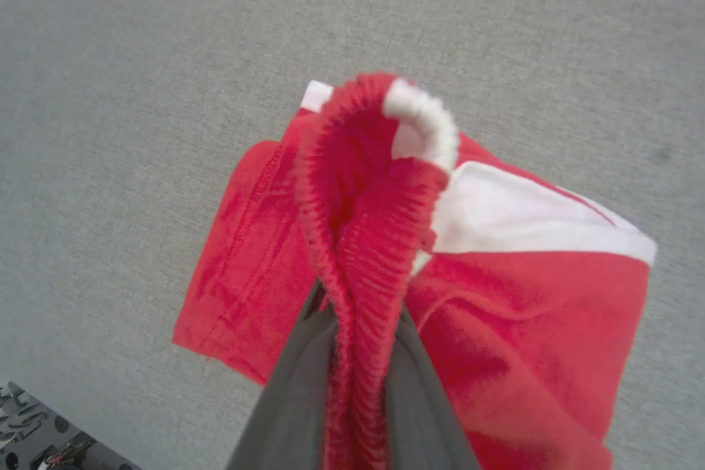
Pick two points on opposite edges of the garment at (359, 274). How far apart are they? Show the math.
Physical span ≈ 20.5 cm
Edges: (226, 190), (606, 431)
Apparent span = √((606 − 226)² + (431 − 190)²) = 450 px
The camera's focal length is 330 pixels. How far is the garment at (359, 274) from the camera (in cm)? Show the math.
Distance from the camera = focal length × physical span / apparent span = 330 × 20.5 / 450 = 15.0 cm
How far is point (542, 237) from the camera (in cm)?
14.2
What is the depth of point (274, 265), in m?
0.166
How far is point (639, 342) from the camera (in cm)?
13.5
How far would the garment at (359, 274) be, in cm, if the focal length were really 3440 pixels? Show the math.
Distance from the camera = focal length × physical span / apparent span = 3440 × 20.5 / 450 = 156.7 cm
